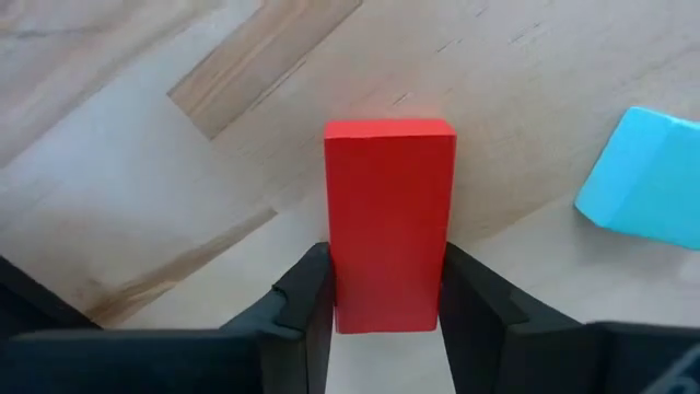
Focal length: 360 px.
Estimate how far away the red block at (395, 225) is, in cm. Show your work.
Physical span ≈ 2.9 cm
Edges: (329, 227), (447, 224)
Apparent span = √((447 - 329)² + (227 - 224)²) = 118 px
Distance from the camera = focal length · physical span / apparent span = 360 · 2.9 / 118 = 8.8 cm
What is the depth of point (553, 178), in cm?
10.1
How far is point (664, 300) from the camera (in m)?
0.12
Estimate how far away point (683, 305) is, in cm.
12.1
